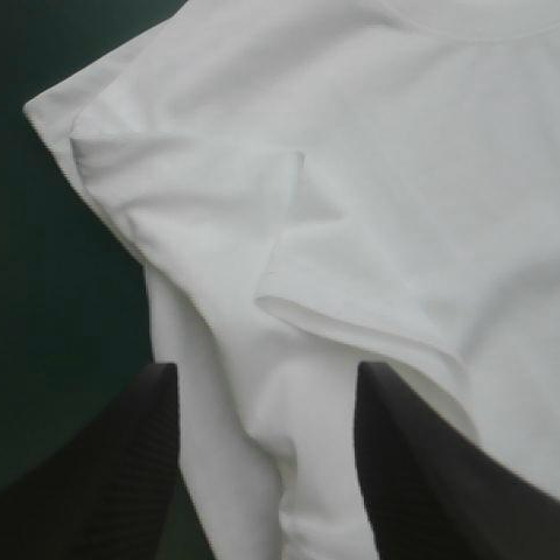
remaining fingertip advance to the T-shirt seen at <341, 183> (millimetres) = 163
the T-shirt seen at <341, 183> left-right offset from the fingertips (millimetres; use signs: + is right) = 36
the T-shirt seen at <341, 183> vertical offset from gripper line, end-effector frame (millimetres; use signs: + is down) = -6
